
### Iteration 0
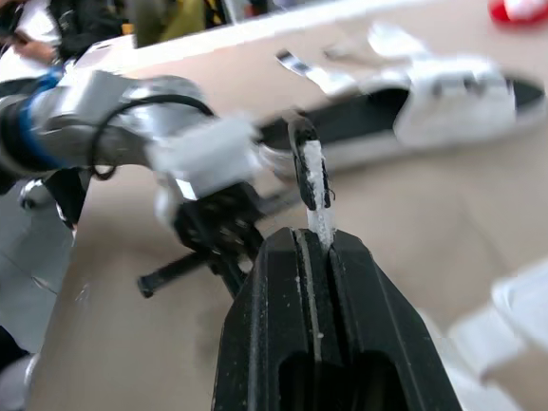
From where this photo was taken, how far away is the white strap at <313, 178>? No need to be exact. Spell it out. Eighty-five millimetres.
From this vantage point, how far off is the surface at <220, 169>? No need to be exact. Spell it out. One hundred eighty-nine millimetres.
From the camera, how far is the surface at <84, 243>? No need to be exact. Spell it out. Three hundred thirty-eight millimetres.
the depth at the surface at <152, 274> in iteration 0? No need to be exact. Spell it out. Two hundred thirty-six millimetres.
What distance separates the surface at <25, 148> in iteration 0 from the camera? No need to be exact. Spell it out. Two hundred ninety-one millimetres.

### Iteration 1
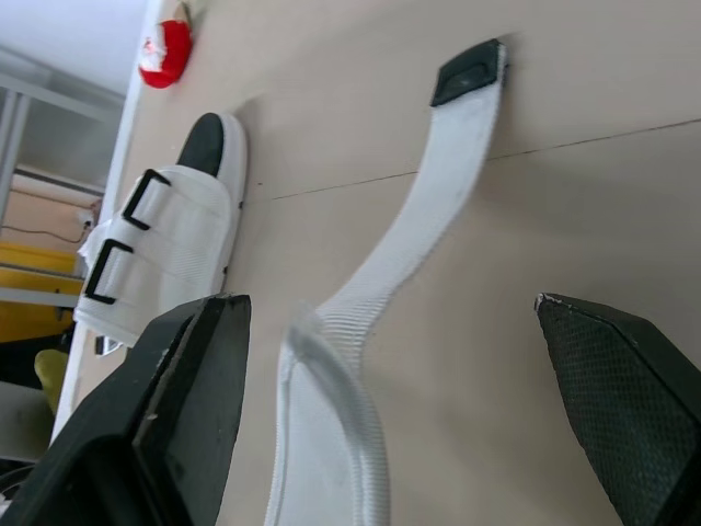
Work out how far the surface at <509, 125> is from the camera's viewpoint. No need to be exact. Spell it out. One hundred twenty-four millimetres.
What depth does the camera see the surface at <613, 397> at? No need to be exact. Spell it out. Seventy-two millimetres.

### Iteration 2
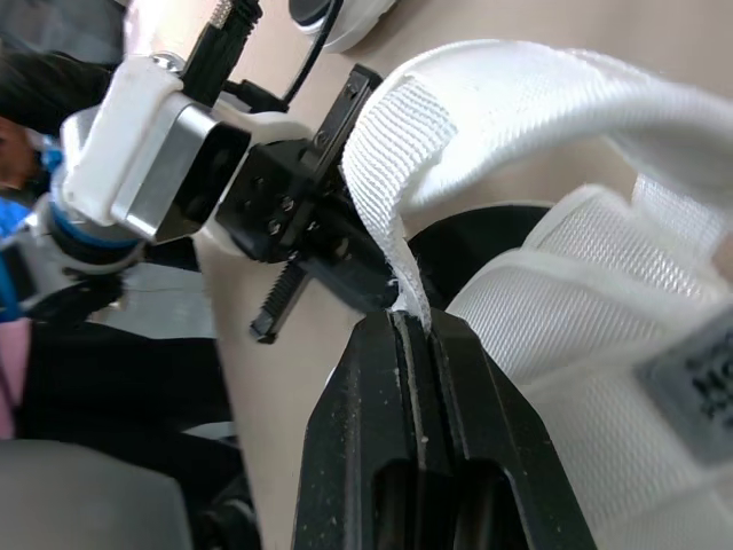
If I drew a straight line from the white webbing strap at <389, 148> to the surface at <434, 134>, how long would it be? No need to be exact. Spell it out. Nine millimetres.
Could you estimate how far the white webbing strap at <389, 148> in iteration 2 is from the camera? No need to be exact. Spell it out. Eighty millimetres.
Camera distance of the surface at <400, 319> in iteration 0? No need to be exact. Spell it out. Sixty-four millimetres.
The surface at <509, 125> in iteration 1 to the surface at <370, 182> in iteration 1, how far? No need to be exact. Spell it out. Sixty-two millimetres.
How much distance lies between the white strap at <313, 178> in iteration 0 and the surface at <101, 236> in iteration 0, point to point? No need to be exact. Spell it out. Three hundred six millimetres.
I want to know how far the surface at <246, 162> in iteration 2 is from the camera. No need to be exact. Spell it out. One hundred sixty-eight millimetres.
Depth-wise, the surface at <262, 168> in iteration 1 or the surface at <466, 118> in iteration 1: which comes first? The surface at <466, 118> in iteration 1.
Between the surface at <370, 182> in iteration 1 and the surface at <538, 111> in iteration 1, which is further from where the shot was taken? The surface at <370, 182> in iteration 1.
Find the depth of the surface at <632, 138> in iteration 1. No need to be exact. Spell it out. One hundred one millimetres.
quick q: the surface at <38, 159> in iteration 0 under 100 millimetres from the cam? No.
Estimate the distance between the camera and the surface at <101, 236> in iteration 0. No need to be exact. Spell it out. Three hundred forty millimetres.
